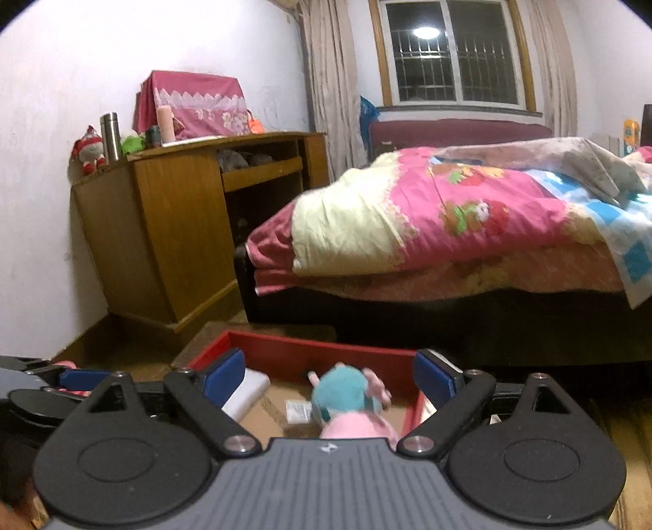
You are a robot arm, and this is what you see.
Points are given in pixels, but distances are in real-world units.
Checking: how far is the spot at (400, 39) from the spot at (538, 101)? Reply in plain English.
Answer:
About 1467 mm.
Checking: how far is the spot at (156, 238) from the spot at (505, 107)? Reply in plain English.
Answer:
About 2971 mm.
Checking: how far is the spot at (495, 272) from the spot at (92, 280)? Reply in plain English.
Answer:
About 1257 mm.
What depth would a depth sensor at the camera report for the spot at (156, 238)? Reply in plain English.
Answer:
Somewhere near 731 mm.
